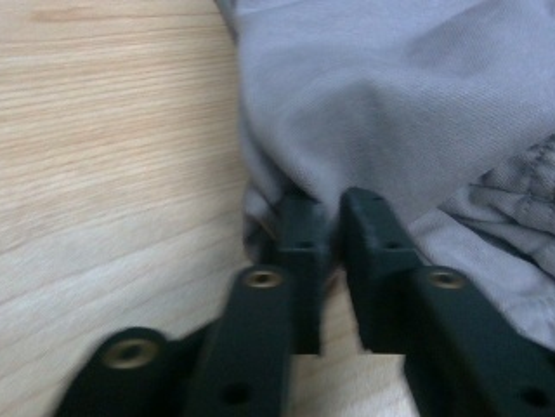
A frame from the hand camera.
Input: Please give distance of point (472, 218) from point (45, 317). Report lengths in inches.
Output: 4.7 inches
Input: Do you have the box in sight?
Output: nope
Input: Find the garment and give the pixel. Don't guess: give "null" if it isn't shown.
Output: (450, 105)
